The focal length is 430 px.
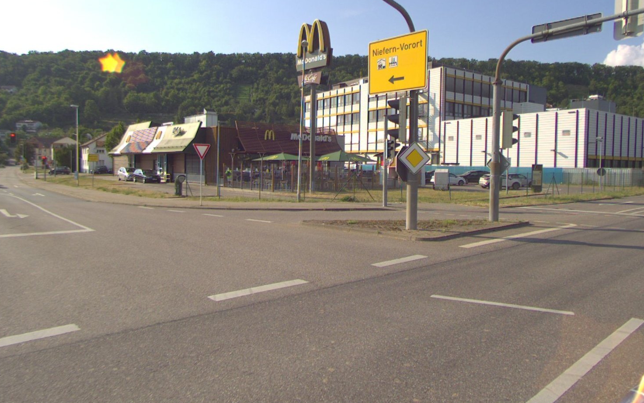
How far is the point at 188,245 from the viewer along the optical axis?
30.4 ft

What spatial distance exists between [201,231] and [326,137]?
35.5 m

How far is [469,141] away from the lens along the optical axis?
68.5 meters

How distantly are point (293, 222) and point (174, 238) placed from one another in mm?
4843

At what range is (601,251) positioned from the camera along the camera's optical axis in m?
8.97

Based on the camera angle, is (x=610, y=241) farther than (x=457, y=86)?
No

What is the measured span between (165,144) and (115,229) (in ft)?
109

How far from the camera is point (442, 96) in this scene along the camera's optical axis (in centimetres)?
7198

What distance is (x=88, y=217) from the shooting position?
15614mm

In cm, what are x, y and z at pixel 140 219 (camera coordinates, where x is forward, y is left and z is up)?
(1495, 639, -61)

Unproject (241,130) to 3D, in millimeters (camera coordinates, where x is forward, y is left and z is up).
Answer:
(39907, 7576, 6419)

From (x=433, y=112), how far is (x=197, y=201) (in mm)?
58548

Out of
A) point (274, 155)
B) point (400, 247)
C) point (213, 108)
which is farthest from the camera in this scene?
point (213, 108)

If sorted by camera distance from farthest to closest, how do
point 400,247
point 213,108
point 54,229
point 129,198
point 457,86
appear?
point 457,86 > point 213,108 > point 129,198 > point 54,229 > point 400,247

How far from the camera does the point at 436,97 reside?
7299 cm

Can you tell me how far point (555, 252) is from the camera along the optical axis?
29.1ft

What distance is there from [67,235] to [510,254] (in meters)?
10.3

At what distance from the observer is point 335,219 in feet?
50.3

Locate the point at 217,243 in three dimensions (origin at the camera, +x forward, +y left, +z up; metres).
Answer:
(9.41, 2.29, -0.89)

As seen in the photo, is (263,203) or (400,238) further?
(263,203)

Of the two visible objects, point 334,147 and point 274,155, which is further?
point 334,147

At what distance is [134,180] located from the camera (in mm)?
46231

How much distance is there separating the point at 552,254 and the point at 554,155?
56.7 metres
